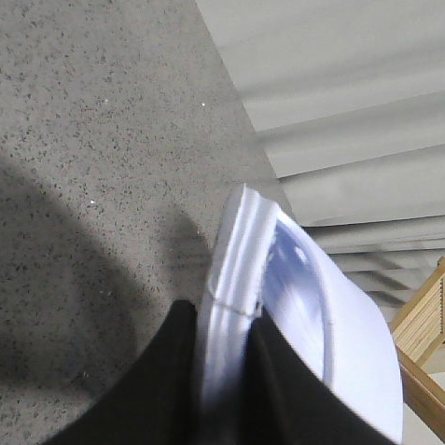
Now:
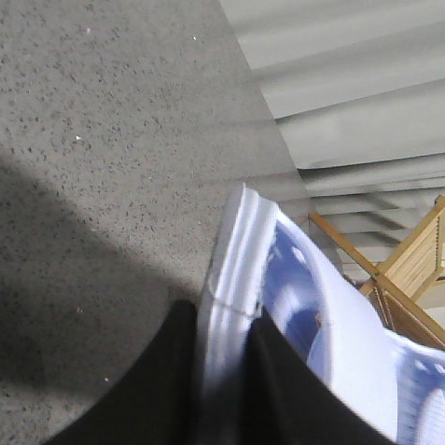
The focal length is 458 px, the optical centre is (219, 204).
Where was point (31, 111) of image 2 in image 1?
[48, 176]
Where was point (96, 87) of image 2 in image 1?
[110, 151]
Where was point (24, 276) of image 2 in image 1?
[31, 338]
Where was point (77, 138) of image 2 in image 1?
[90, 200]
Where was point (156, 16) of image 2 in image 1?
[168, 85]
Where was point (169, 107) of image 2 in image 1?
[177, 169]
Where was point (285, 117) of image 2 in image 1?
[288, 176]
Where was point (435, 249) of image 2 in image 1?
[439, 311]
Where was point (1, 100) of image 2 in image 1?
[21, 166]
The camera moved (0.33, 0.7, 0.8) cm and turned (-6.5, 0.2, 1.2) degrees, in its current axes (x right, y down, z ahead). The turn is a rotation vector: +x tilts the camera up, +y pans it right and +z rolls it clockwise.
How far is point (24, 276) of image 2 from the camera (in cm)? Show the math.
Same point in image 1: (31, 338)
Lens distortion: small
Without the rotation = (31, 338) rotated by (6.5, -0.2, -1.2) degrees = (36, 287)
Disparity in x = 36 − 24 = 12 px
Pixels from centre = 36 − 219 = -183 px
Depth = (focal length × move right − pixels from centre × move ahead) / disparity = (458 × 0.33 − (-183) × 0.8) / 12 = (151.14 − (-146.4)) / 12 = 297.54 / 12 = 24.8 cm
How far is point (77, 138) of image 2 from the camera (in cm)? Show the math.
Same point in image 1: (90, 200)
Lens distortion: small
Without the rotation = (90, 200) rotated by (6.5, -0.2, -1.2) degrees = (87, 150)
Disparity in y = 150 − 138 = 12 px
Pixels from centre = 150 − 204 = -54 px
Depth = (focal length × move down − pixels from centre × move ahead) / disparity = (458 × 0.7 − (-54) × 0.8) / 12 = (320.6 − (-43.2)) / 12 = 363.8 / 12 = 30.3 cm
